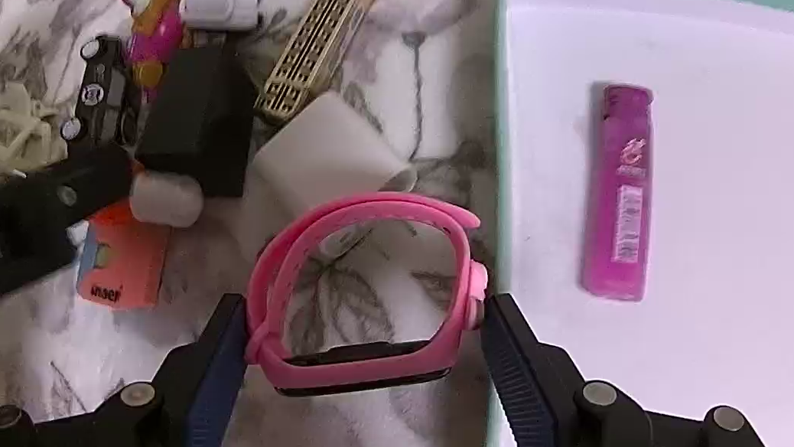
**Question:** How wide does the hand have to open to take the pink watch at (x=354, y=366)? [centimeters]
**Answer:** Around 6.1 cm across.

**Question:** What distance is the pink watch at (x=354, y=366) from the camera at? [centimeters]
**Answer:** Estimated at 10.4 cm.

